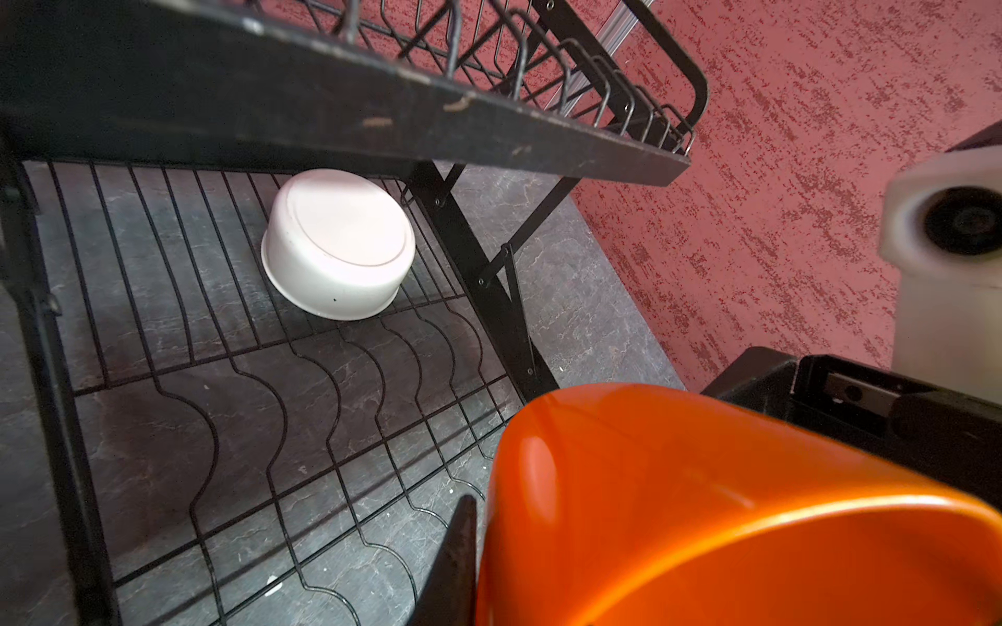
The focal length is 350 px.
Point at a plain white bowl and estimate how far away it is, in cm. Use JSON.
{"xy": [339, 236], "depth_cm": 24.9}
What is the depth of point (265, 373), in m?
0.232
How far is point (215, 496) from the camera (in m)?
0.198
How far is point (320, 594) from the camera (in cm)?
20.6
